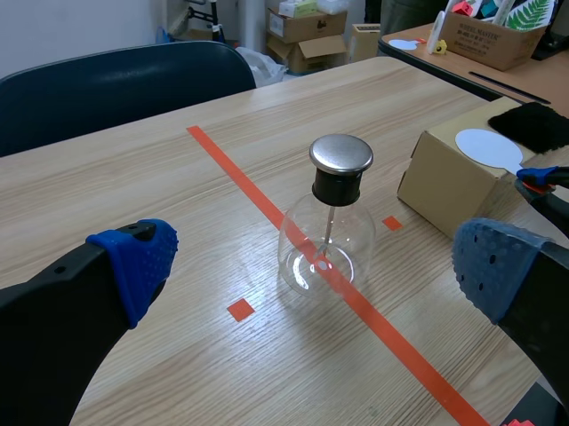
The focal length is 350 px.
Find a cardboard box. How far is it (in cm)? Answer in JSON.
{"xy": [500, 48], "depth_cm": 77.5}
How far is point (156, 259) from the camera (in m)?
0.10
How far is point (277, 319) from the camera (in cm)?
33.7
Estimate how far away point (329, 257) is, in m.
0.32
